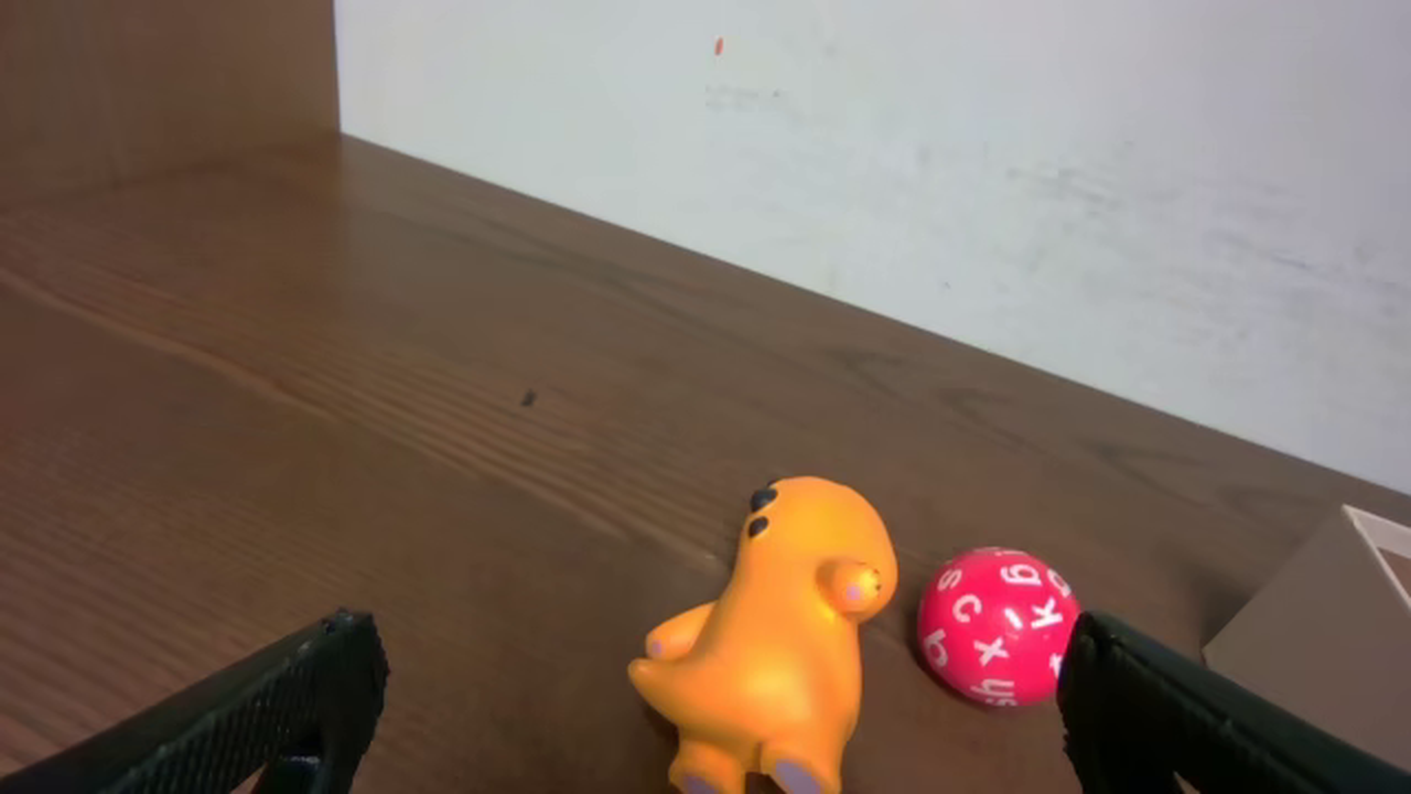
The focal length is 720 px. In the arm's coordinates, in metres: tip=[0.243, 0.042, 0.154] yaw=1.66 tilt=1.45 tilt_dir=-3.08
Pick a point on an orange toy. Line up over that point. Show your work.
Orange toy: pixel (752, 671)
Spot straight below the gripper: below the image
Error right in the image ≈ 0.039 m
Error up in the image ≈ 0.078 m
Image right, in the arm's axes = (cos(yaw), sin(yaw)) = (cos(1.66), sin(1.66)) = (-0.089, 0.996)
Image up, in the arm's axes = (-sin(yaw), cos(yaw)) = (-0.996, -0.089)
Move = error right * image right + error up * image up = 0.039 * (-0.089, 0.996) + 0.078 * (-0.996, -0.089) = (-0.081, 0.032) m
New position = tip + move = (0.243, 0.042) + (-0.081, 0.032) = (0.162, 0.074) m
Length of the move = sqrt((-0.081)^2 + 0.032^2) = 0.087 m
Lined up before the move (within 0.02 m)? 0.087 >= 0.02, so no
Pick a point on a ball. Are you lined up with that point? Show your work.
Ball: pixel (1002, 609)
Spot straight below the gripper: below the image
Error right in the image ≈ 0.146 m
Error up in the image ≈ 0.129 m
Image right, in the arm's axes = (cos(yaw), sin(yaw)) = (cos(1.66), sin(1.66)) = (-0.089, 0.996)
Image up, in the arm's axes = (-sin(yaw), cos(yaw)) = (-0.996, -0.089)
Move = error right * image right + error up * image up = 0.146 * (-0.089, 0.996) + 0.129 * (-0.996, -0.089) = (-0.141, 0.134) m
New position = tip + move = (0.243, 0.042) + (-0.141, 0.134) = (0.102, 0.176) m
Length of the move = sqrt((-0.141)^2 + 0.134^2) = 0.195 m
Lined up (within 0.02 m)? 0.195 >= 0.02, so no
